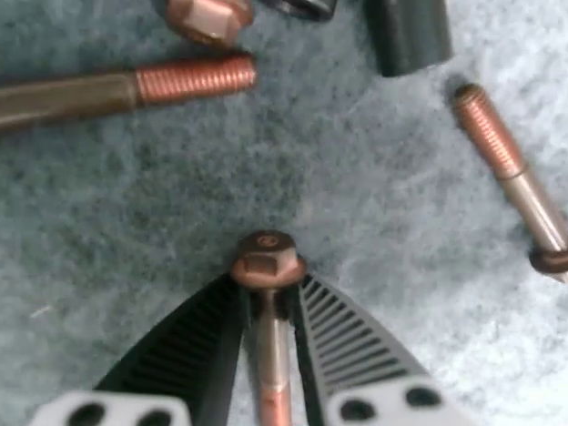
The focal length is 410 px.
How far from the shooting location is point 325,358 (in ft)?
0.291

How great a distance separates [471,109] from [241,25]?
69mm

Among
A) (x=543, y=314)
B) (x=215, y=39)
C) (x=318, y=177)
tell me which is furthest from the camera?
(x=543, y=314)

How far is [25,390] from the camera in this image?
0.376 feet

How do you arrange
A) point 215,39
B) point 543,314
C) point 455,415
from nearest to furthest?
point 455,415 < point 215,39 < point 543,314

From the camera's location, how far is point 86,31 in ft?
0.307

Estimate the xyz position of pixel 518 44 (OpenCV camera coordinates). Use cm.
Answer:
(6.9, -4.9, 12.1)

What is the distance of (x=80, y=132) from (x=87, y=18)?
2.6cm

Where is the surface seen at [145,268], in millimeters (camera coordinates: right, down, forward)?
(-38, 15, 112)

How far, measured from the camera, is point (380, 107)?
0.380ft

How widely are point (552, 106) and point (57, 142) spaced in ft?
0.468

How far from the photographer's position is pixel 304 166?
0.376ft

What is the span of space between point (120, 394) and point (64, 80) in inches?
2.76

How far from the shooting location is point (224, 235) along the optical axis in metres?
0.115

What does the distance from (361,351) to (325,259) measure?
1.53 inches

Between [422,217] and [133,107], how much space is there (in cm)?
8.9

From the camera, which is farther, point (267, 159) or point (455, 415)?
point (267, 159)

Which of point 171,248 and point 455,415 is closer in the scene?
point 455,415

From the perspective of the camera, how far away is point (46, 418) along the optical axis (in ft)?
0.228

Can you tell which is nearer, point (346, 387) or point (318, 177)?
point (346, 387)

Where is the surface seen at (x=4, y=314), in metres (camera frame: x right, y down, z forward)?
(-0.073, 0.026, 0.107)

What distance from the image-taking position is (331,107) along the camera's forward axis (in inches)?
4.43

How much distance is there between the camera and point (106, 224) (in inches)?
4.21
